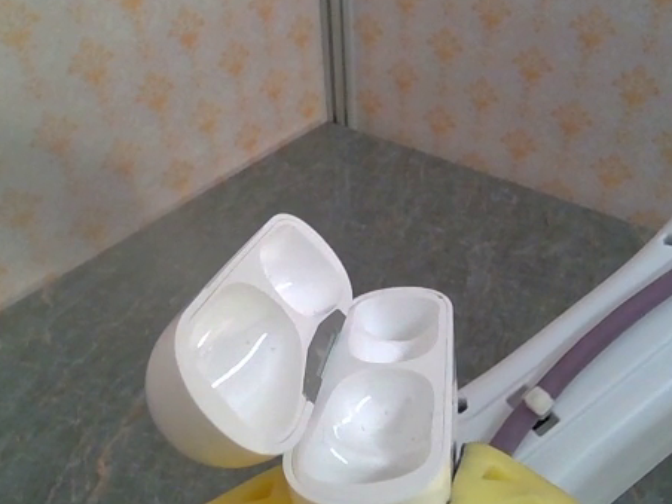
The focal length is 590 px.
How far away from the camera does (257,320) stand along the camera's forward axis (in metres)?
0.087

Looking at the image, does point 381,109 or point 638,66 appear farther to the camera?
point 381,109

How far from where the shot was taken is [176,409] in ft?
0.217

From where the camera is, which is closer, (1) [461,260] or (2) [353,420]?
(2) [353,420]

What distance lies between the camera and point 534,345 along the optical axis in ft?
0.636

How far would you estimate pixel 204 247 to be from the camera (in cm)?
77.3

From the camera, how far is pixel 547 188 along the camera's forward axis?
2.920 ft

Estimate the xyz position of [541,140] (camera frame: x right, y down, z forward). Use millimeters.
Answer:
(306, -165, 858)

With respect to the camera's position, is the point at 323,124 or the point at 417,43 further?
the point at 323,124

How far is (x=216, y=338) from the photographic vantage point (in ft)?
0.253

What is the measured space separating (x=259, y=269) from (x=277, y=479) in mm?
35

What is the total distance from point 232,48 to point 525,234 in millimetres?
487

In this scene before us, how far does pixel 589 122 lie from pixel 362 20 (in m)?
0.398

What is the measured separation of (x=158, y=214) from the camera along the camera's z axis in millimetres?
839

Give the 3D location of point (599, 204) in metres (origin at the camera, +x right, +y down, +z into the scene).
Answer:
(0.391, -0.070, 0.849)

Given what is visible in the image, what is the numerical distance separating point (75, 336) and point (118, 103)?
0.292 metres

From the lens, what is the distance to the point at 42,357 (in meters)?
0.634
